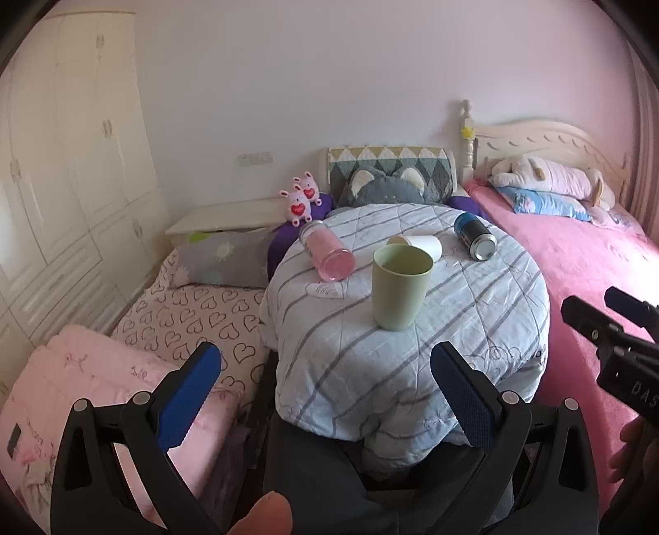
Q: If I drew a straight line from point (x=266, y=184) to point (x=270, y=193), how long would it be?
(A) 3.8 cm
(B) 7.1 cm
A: B
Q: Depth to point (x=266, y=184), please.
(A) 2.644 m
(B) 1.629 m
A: B
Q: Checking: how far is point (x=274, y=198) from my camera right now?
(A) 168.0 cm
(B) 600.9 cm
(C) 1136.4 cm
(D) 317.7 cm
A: A
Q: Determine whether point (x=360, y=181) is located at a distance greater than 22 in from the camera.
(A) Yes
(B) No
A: A
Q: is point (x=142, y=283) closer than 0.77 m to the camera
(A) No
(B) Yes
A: A
